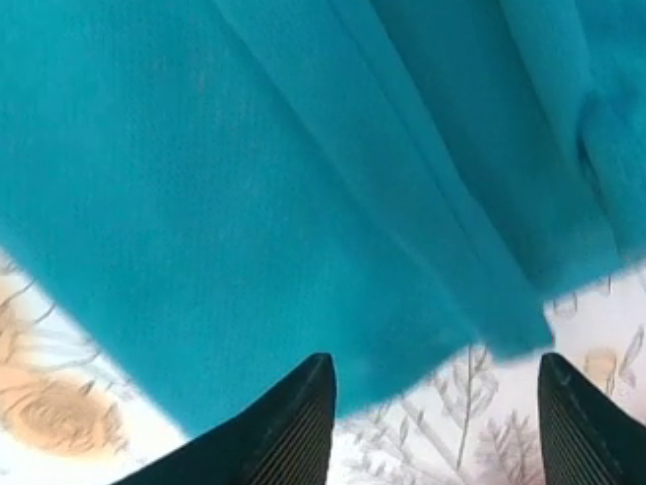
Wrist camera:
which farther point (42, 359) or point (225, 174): Point (42, 359).
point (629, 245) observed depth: 14.5 cm.
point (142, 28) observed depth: 14.6 cm.
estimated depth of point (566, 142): 14.2 cm.
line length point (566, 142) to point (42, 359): 13.5 cm.
